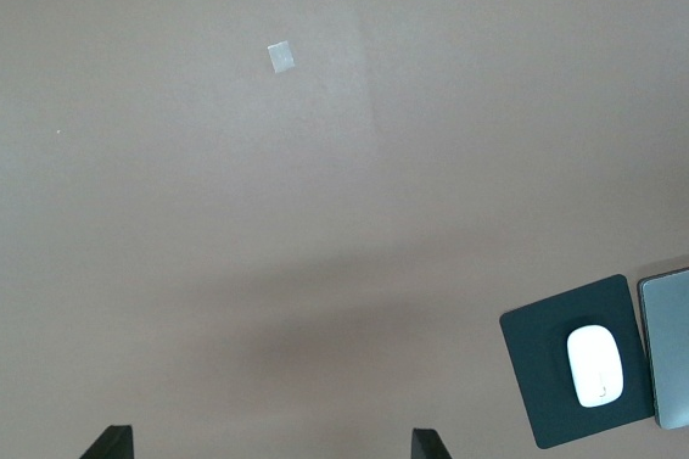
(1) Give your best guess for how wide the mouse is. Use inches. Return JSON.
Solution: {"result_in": 2.4}
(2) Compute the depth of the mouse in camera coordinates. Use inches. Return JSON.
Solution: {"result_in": 22.9}
